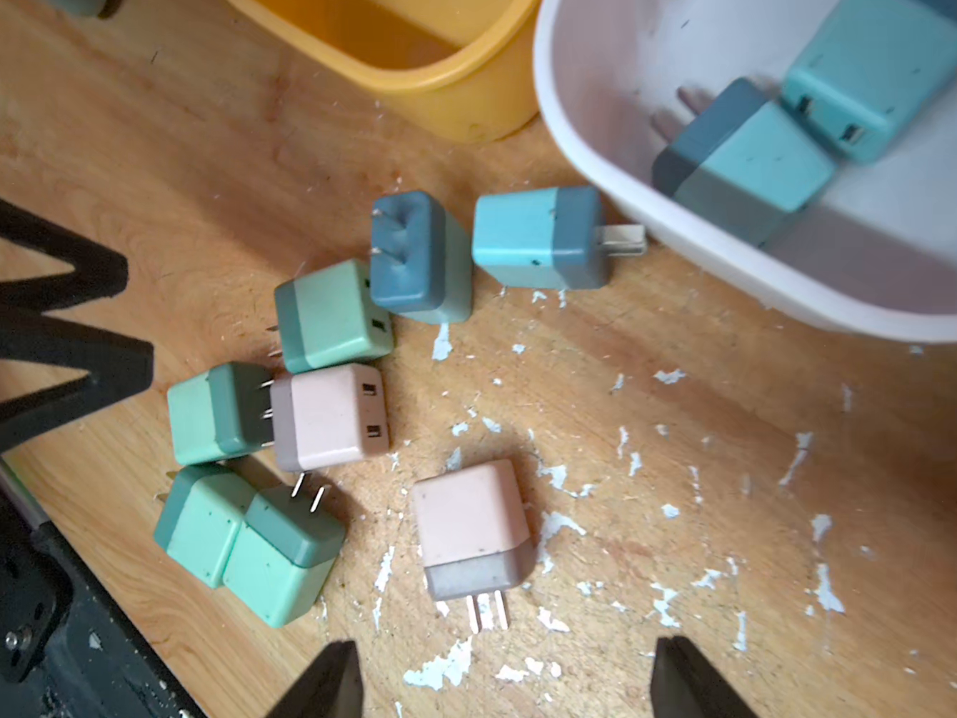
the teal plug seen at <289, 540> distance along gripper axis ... 10 cm.
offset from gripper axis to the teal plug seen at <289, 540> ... Left by 10 cm / down by 6 cm.
